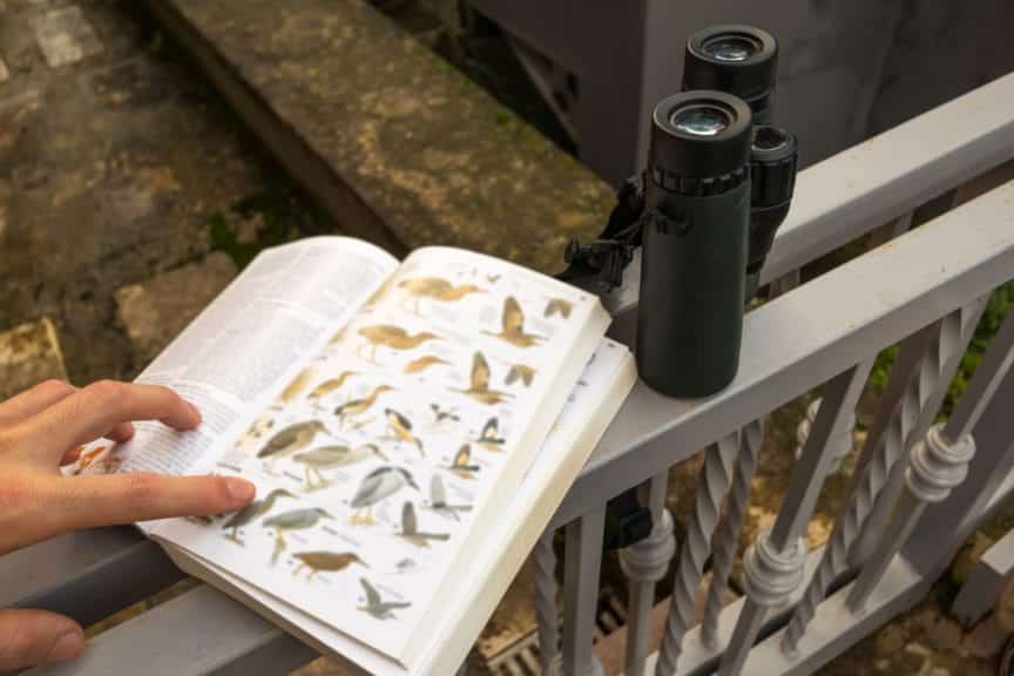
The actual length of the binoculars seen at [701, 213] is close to 15cm.
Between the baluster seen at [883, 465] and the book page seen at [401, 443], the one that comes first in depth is the book page.
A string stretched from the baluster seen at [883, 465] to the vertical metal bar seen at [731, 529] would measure 9cm.
